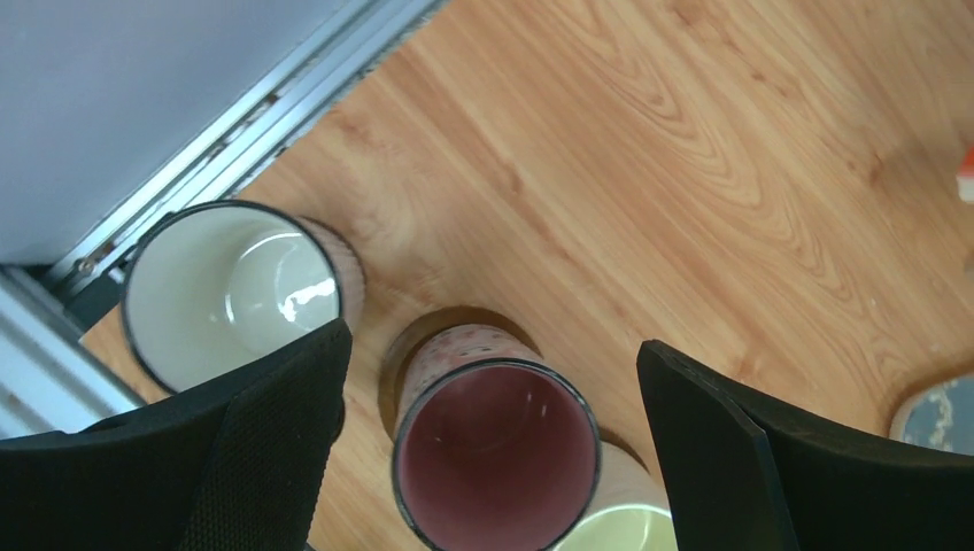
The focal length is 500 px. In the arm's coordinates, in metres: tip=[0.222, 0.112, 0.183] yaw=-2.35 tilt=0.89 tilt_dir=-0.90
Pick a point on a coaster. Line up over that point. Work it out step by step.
Coaster: pixel (403, 339)
Going straight down, the gripper lands at: (457, 310)
Error right in the picture ≈ -0.033 m
Error up in the picture ≈ -0.018 m
Picture right, in the arm's axes = (cos(yaw), sin(yaw)) = (cos(-2.35), sin(-2.35)) = (-0.703, -0.711)
Picture up, in the arm's axes = (-sin(yaw), cos(yaw)) = (0.711, -0.703)
Move = error right × picture right + error up × picture up = -0.033 × (-0.703, -0.711) + (-0.018) × (0.711, -0.703) = (0.010, 0.036) m
Target = tip + move = (0.222, 0.112) + (0.010, 0.036) = (0.232, 0.148) m
Length of the move = √(0.010² + 0.036²) = 0.037 m
Lined up to begin with (within 0.02 m)? 0.037 ≥ 0.02, so no
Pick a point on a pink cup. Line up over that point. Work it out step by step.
Pink cup: pixel (494, 459)
Going straight down, the gripper lands at: (457, 310)
Error right in the picture ≈ 0.023 m
Error up in the picture ≈ -0.087 m
Picture right, in the arm's axes = (cos(yaw), sin(yaw)) = (cos(-2.35), sin(-2.35)) = (-0.703, -0.711)
Picture up, in the arm's axes = (-sin(yaw), cos(yaw)) = (0.711, -0.703)
Move = error right × picture right + error up × picture up = 0.023 × (-0.703, -0.711) + (-0.087) × (0.711, -0.703) = (-0.078, 0.045) m
Target = tip + move = (0.222, 0.112) + (-0.078, 0.045) = (0.144, 0.157) m
Length of the move = √((-0.078)² + 0.045²) = 0.090 m
Lined up to begin with (within 0.02 m)? 0.090 ≥ 0.02, so no
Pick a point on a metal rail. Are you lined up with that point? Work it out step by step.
Metal rail: pixel (229, 138)
Going straight down, the gripper lands at: (457, 310)
Error right in the picture ≈ -0.156 m
Error up in the picture ≈ 0.115 m
Picture right, in the arm's axes = (cos(yaw), sin(yaw)) = (cos(-2.35), sin(-2.35)) = (-0.703, -0.711)
Picture up, in the arm's axes = (-sin(yaw), cos(yaw)) = (0.711, -0.703)
Move = error right × picture right + error up × picture up = -0.156 × (-0.703, -0.711) + 0.115 × (0.711, -0.703) = (0.191, 0.030) m
Target = tip + move = (0.222, 0.112) + (0.191, 0.030) = (0.413, 0.142) m
Length of the move = √(0.191² + 0.030²) = 0.193 m
Lined up (within 0.02 m)? 0.193 ≥ 0.02, so no
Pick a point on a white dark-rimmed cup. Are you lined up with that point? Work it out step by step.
White dark-rimmed cup: pixel (229, 293)
Going straight down, the gripper lands at: (457, 310)
Error right in the picture ≈ -0.136 m
Error up in the picture ≈ 0.009 m
Picture right, in the arm's axes = (cos(yaw), sin(yaw)) = (cos(-2.35), sin(-2.35)) = (-0.703, -0.711)
Picture up, in the arm's axes = (-sin(yaw), cos(yaw)) = (0.711, -0.703)
Move = error right × picture right + error up × picture up = -0.136 × (-0.703, -0.711) + 0.009 × (0.711, -0.703) = (0.102, 0.090) m
Target = tip + move = (0.222, 0.112) + (0.102, 0.090) = (0.324, 0.202) m
Length of the move = √(0.102² + 0.090²) = 0.136 m
Lined up (within 0.02 m)? 0.136 ≥ 0.02, so no
